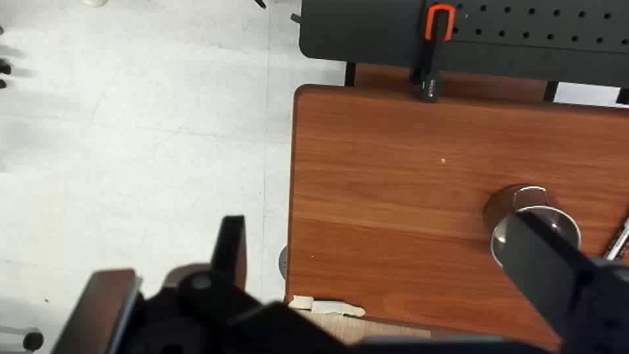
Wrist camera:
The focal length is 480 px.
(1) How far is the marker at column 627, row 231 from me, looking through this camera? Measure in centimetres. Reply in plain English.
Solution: About 61.6 cm from the camera.
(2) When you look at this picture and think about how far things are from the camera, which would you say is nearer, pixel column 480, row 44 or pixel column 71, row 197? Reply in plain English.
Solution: Pixel column 480, row 44 is closer.
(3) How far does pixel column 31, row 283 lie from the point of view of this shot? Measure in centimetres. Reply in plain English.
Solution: Pixel column 31, row 283 sits about 179.9 cm away.
